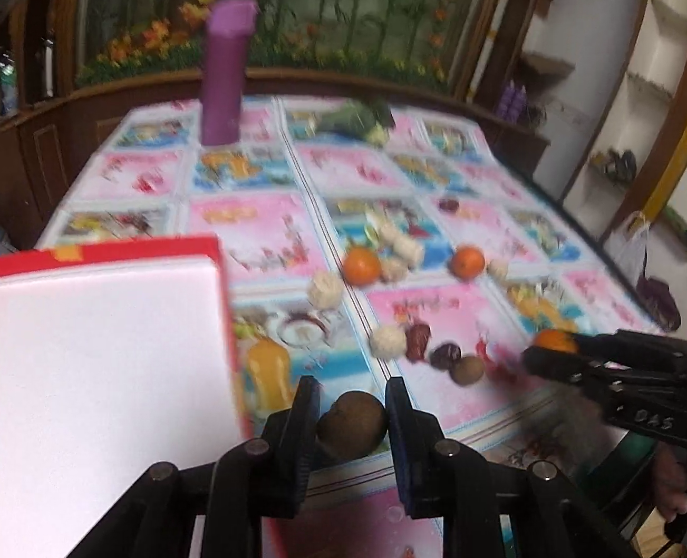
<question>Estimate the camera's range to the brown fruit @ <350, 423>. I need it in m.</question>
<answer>~0.113 m</answer>
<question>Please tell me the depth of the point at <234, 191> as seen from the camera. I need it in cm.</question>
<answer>~34.0 cm</answer>
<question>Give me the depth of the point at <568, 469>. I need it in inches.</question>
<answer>~6.6 in</answer>
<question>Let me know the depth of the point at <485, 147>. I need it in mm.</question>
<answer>~664 mm</answer>
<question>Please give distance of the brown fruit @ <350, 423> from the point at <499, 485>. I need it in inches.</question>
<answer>~2.5 in</answer>
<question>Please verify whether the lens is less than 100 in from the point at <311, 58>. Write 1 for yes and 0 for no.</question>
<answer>1</answer>
